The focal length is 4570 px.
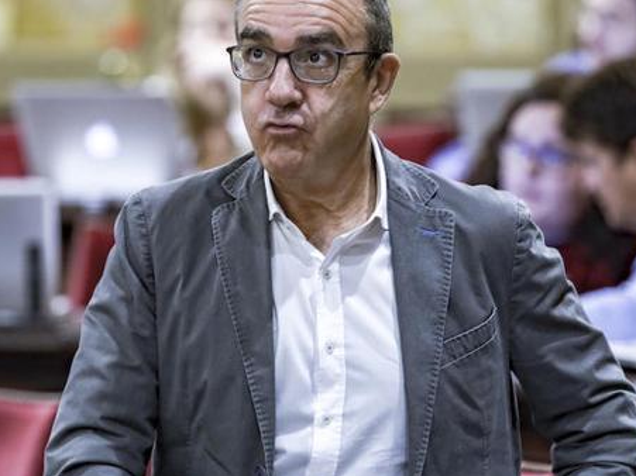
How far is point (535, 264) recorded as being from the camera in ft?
18.8

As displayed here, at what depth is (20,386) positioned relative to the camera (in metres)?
10.3

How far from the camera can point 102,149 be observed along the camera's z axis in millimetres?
14688

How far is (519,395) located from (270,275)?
9.50ft

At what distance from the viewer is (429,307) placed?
220 inches

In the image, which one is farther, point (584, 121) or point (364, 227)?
point (584, 121)

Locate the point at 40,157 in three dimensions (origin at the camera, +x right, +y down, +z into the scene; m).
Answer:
(-0.89, -0.26, 14.65)

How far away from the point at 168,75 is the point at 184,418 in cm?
965

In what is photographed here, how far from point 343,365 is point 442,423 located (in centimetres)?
14

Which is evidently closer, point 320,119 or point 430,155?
point 320,119

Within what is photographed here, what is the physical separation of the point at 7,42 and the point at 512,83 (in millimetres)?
5594

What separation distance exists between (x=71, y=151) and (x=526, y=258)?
900 centimetres

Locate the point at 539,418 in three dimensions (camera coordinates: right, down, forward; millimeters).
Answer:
(281, 230, 5806)

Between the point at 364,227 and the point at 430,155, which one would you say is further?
the point at 430,155

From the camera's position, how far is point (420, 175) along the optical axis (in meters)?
5.78

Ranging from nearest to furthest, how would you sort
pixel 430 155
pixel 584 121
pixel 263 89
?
pixel 263 89 < pixel 584 121 < pixel 430 155

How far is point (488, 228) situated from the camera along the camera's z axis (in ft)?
18.7

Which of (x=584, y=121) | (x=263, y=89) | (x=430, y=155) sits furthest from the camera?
(x=430, y=155)

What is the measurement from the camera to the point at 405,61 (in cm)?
2070

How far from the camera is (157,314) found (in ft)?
18.3

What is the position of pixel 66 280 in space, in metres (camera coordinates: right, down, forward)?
(-0.77, 0.13, 14.05)

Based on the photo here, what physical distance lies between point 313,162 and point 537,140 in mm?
5021

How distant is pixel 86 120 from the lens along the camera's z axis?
14674mm
